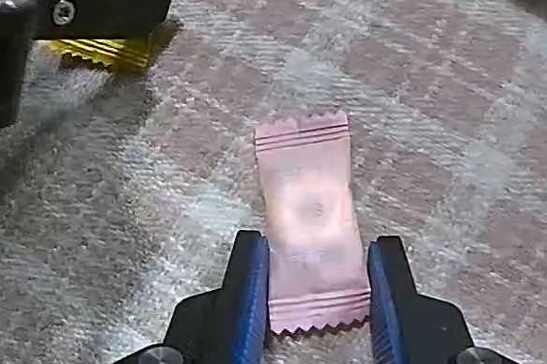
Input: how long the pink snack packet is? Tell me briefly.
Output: About 4.8 cm, I think.
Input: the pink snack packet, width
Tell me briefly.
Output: Maybe 2.0 cm.
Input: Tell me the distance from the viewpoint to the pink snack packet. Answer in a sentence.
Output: The camera is 12.3 cm from the pink snack packet.
